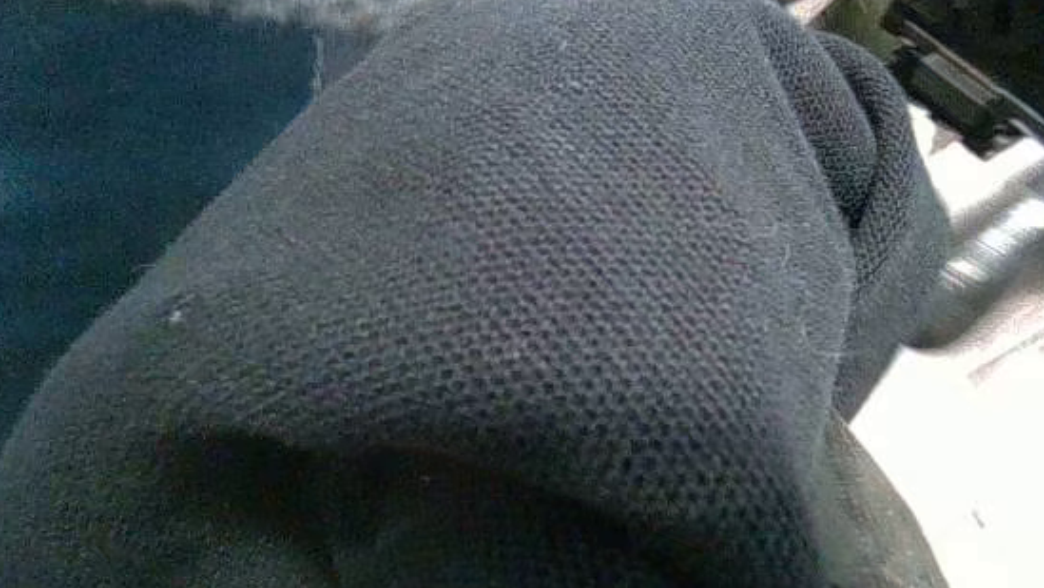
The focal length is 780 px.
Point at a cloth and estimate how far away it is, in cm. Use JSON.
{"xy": [542, 333], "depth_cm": 5.5}
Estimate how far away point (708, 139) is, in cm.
6.9
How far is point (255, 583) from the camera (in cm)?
7.2
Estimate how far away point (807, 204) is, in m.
0.078
